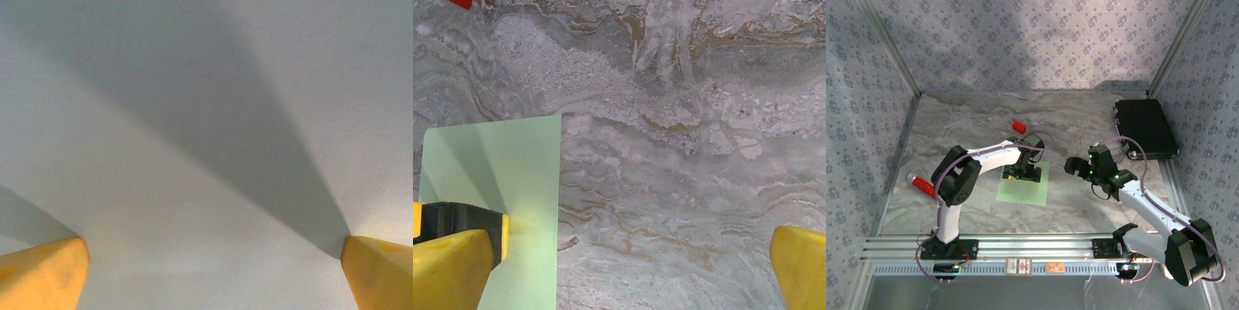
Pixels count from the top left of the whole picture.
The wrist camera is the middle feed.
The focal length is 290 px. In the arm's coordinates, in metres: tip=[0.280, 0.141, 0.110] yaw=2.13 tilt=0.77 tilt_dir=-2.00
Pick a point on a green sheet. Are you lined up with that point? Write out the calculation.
Green sheet: at (503, 164)
Where the gripper would land if lowered vertically: (703, 214)
Gap right in the image ≈ -0.177 m
Gap up in the image ≈ 0.040 m
Image right, in the arm's axes = (cos(yaw), sin(yaw)) = (cos(2.13), sin(2.13)) = (-0.531, 0.848)
Image up, in the arm's axes = (-sin(yaw), cos(yaw)) = (-0.848, -0.531)
Move = gap right × image right + gap up × image up = -0.177 × (-0.531, 0.848) + 0.040 × (-0.848, -0.531) = (0.060, -0.171) m
New position = tip + move = (0.280, 0.141) + (0.060, -0.171) = (0.340, -0.030) m
Distance to move = √(0.060² + (-0.171)²) = 0.181 m
Lined up (within 0.02 m)? 0.181 ≥ 0.02, so no
